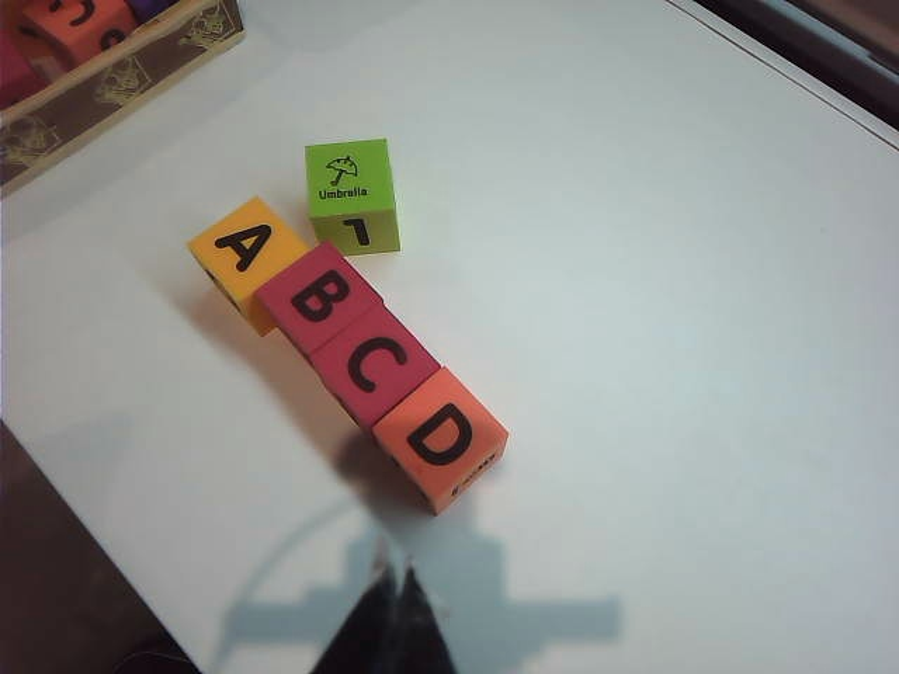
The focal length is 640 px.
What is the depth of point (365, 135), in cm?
45.9
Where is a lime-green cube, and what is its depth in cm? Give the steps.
Location: (347, 174)
Endpoints: (346, 142), (357, 254)
Apparent size = √((357 − 346)² + (254 − 142)²) = 113 px
Physical size ≈ 6.9 cm
Depth = focal length × physical size / apparent size = 640 × 6.9 / 113 = 39.1 cm
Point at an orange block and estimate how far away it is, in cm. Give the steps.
Location: (441, 435)
Endpoints: (404, 471), (480, 404)
Apparent size = √((480 − 404)² + (471 − 404)²) = 101 px
Physical size ≈ 5.1 cm
Depth = focal length × physical size / apparent size = 640 × 5.1 / 101 = 32.3 cm
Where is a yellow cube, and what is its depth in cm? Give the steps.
Location: (247, 246)
Endpoints: (223, 291), (292, 231)
Apparent size = √((292 − 223)² + (291 − 231)²) = 91 px
Physical size ≈ 5.1 cm
Depth = focal length × physical size / apparent size = 640 × 5.1 / 91 = 35.9 cm
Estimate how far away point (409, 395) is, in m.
0.332
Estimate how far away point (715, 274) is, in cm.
41.8
